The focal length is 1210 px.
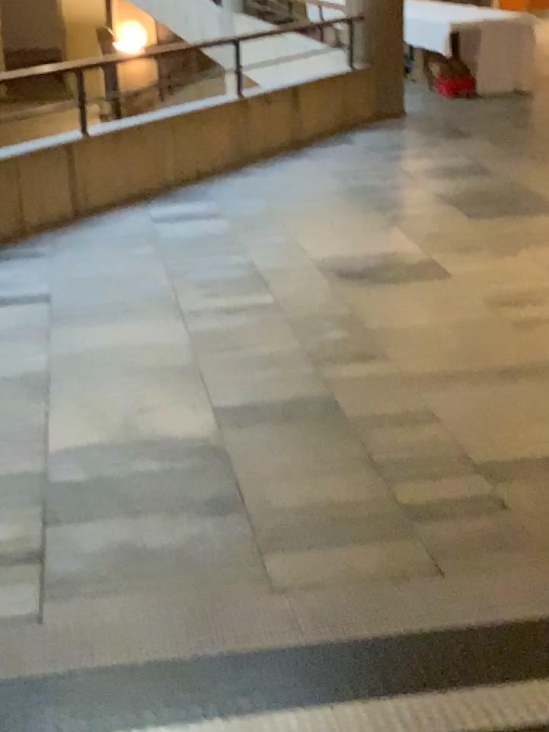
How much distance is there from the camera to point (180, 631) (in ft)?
9.77

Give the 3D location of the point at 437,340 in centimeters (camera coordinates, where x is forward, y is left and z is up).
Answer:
(490, -65, 10)

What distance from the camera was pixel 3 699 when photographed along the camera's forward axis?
2734 millimetres

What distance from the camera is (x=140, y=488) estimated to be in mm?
3769

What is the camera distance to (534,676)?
107 inches

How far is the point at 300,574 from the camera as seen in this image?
10.6ft

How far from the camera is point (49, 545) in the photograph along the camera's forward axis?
11.3ft

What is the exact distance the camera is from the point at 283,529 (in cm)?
349

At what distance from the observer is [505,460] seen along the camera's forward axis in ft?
12.7

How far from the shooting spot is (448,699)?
2653 millimetres
